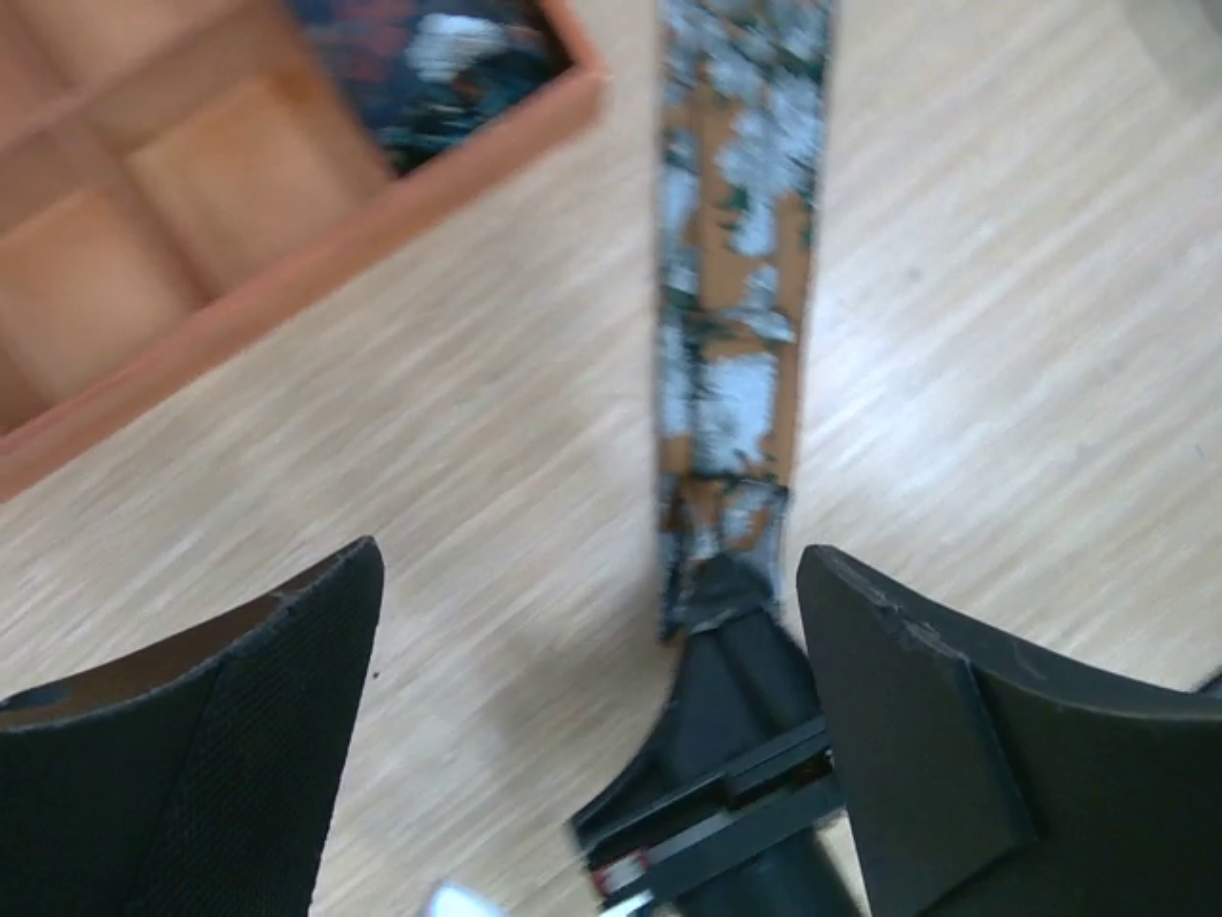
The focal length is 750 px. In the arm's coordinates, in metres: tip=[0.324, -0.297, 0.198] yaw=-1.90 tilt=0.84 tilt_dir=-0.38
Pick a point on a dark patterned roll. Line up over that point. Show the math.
Dark patterned roll: at (449, 58)
Where the gripper would land: (576, 489)
Offset right in the picture ≈ -0.042 m
Offset up in the picture ≈ 0.141 m
Picture right, in the arm's axes = (cos(yaw), sin(yaw)) = (cos(-1.90), sin(-1.90)) = (-0.323, -0.946)
Picture up, in the arm's axes = (-sin(yaw), cos(yaw)) = (0.946, -0.323)
Move = offset right · picture right + offset up · picture up = -0.042 · (-0.323, -0.946) + 0.141 · (0.946, -0.323) = (0.147, -0.006) m
Target = tip + move = (0.324, -0.297) + (0.147, -0.006) = (0.471, -0.303) m
Length of the move = √(0.147² + (-0.006)²) = 0.147 m
Lined up already (within 0.02 m)? 0.147 ≥ 0.02, so no
